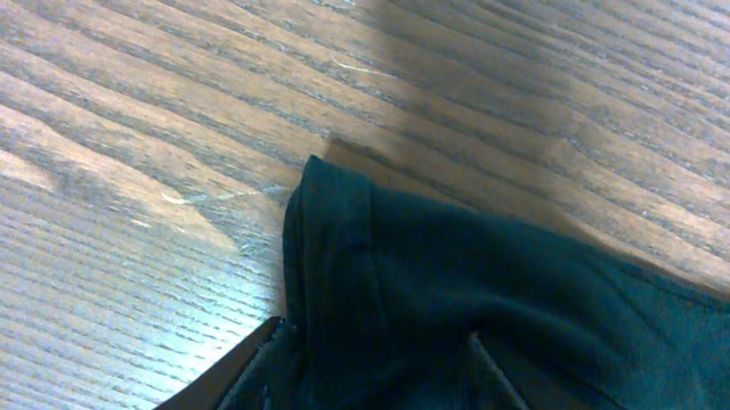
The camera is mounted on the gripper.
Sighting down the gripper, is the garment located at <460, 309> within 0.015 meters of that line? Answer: no
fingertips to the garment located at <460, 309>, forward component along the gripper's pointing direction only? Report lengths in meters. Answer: Looks like 0.018 meters.
